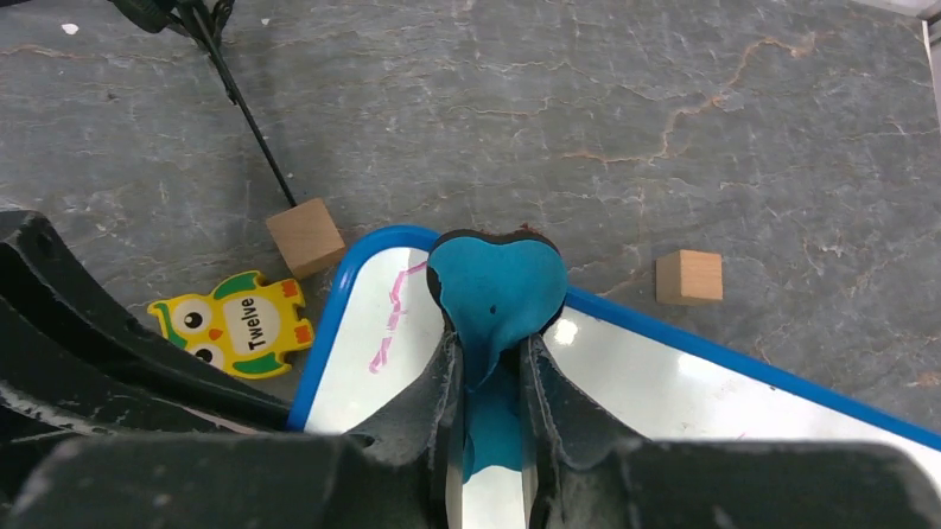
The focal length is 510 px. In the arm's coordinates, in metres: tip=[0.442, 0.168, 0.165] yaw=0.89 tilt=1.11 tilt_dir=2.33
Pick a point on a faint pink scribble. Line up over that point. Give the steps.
Faint pink scribble: pixel (379, 361)
Spot straight below the gripper: (495, 344)
Offset right in the image: about -0.032 m
Offset up in the image: about -0.004 m
Image right, in the arm's axes = (cos(yaw), sin(yaw)) = (cos(0.89), sin(0.89)) = (0.629, 0.777)
Image up, in the arm's axes = (-sin(yaw), cos(yaw)) = (-0.777, 0.629)
Move = offset right * image right + offset up * image up = -0.032 * (0.629, 0.777) + (-0.004) * (-0.777, 0.629) = (-0.017, -0.027) m
New position = tip + move = (0.442, 0.168) + (-0.017, -0.027) = (0.425, 0.141) m
Length of the move = sqrt((-0.017)^2 + (-0.027)^2) = 0.032 m
Lined up before moving (within 0.02 m)? 0.032 >= 0.02, so no
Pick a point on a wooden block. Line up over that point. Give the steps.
Wooden block: pixel (301, 228)
Spot straight below the gripper: (495, 344)
Offset right in the image: about -0.070 m
Offset up in the image: about 0.068 m
Image right, in the arm's axes = (cos(yaw), sin(yaw)) = (cos(0.89), sin(0.89)) = (0.629, 0.777)
Image up, in the arm's axes = (-sin(yaw), cos(yaw)) = (-0.777, 0.629)
Move = offset right * image right + offset up * image up = -0.070 * (0.629, 0.777) + 0.068 * (-0.777, 0.629) = (-0.097, -0.012) m
New position = tip + move = (0.442, 0.168) + (-0.097, -0.012) = (0.345, 0.156) m
Length of the move = sqrt((-0.097)^2 + (-0.012)^2) = 0.098 m
Lined up before moving (within 0.02 m)? 0.098 >= 0.02, so no
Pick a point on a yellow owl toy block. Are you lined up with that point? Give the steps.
Yellow owl toy block: pixel (235, 326)
Spot straight below the gripper: (495, 344)
Offset right in the image: about -0.100 m
Offset up in the image: about 0.018 m
Image right, in the arm's axes = (cos(yaw), sin(yaw)) = (cos(0.89), sin(0.89)) = (0.629, 0.777)
Image up, in the arm's axes = (-sin(yaw), cos(yaw)) = (-0.777, 0.629)
Move = offset right * image right + offset up * image up = -0.100 * (0.629, 0.777) + 0.018 * (-0.777, 0.629) = (-0.077, -0.066) m
New position = tip + move = (0.442, 0.168) + (-0.077, -0.066) = (0.365, 0.102) m
Length of the move = sqrt((-0.077)^2 + (-0.066)^2) = 0.101 m
Lined up (within 0.02 m)? 0.101 >= 0.02, so no
